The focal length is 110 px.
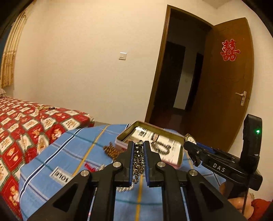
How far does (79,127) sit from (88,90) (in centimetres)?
100.8

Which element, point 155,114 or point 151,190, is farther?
point 155,114

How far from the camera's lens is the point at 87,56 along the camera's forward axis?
1.069 metres

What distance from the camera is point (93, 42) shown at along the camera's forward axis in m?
0.999

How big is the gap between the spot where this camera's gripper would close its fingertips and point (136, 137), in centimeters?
24.5

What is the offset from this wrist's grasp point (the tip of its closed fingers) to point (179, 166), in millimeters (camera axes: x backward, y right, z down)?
(-94, 103, 88)

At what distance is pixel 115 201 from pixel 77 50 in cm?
155.4

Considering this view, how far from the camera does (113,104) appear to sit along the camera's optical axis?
1.353 m

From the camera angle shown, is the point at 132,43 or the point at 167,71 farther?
the point at 167,71

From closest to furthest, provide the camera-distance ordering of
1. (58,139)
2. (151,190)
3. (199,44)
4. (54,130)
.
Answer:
(151,190)
(58,139)
(54,130)
(199,44)

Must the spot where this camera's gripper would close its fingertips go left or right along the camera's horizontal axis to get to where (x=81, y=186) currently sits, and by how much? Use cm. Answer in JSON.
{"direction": "left", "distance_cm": 3.7}

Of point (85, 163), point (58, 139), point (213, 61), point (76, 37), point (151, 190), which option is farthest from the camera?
point (213, 61)

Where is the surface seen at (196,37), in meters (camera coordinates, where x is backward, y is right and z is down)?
(-2.127, 1.808, -2.438)

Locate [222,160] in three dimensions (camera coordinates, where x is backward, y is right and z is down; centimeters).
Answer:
(-10.0, 11.8, 6.0)

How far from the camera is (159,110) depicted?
2.904 m

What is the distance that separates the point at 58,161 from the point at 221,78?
1.510 metres

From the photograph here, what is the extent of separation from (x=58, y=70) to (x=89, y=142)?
4.851 feet

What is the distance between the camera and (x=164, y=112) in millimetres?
2855

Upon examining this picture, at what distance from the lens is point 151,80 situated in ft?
4.103

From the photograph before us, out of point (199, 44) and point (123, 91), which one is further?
point (199, 44)

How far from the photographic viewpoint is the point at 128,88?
1278 mm

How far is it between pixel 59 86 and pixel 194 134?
214.4 centimetres

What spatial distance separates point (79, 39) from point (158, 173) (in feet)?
5.275

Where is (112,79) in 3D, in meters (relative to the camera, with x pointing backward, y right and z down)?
(-1.221, -0.310, -0.470)

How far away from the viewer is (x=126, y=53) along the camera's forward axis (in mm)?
1101

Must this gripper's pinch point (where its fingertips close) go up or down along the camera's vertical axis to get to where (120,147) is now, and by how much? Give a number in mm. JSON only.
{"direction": "down", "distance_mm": 48}

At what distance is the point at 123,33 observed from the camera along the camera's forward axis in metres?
0.985
